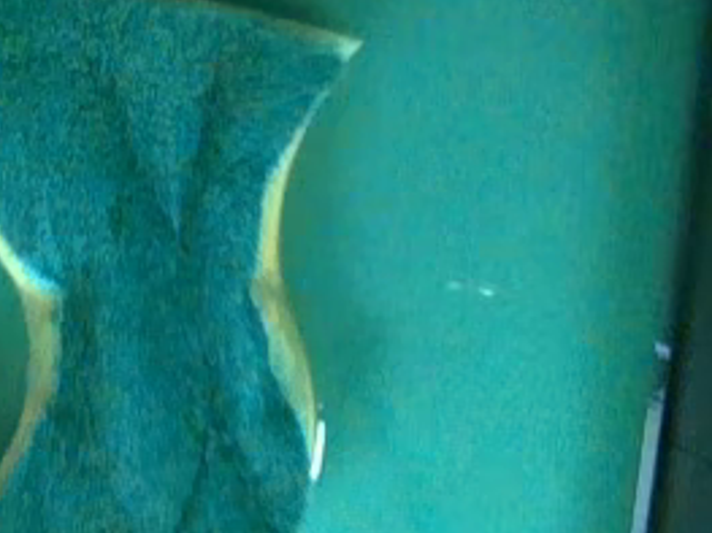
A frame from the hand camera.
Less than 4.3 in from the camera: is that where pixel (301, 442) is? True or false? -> False.
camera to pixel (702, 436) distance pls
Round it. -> 8 in.
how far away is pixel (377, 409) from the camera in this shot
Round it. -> 8 in.
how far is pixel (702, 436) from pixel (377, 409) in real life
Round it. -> 3 in.
